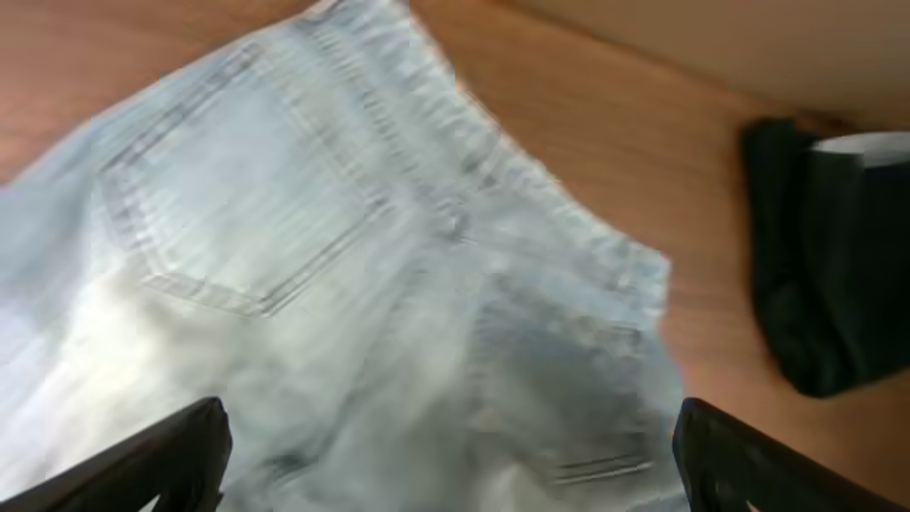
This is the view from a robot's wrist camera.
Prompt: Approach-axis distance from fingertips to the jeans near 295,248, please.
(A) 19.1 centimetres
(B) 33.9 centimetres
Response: (A) 19.1 centimetres

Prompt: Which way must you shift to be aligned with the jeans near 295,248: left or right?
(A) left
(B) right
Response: (A) left

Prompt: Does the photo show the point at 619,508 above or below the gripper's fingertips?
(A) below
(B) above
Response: (A) below

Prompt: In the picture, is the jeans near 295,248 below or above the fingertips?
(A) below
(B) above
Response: (B) above

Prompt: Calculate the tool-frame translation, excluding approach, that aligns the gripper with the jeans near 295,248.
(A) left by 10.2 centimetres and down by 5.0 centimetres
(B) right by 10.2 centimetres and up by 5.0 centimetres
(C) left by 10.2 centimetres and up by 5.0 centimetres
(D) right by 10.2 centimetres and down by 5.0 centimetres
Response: (A) left by 10.2 centimetres and down by 5.0 centimetres

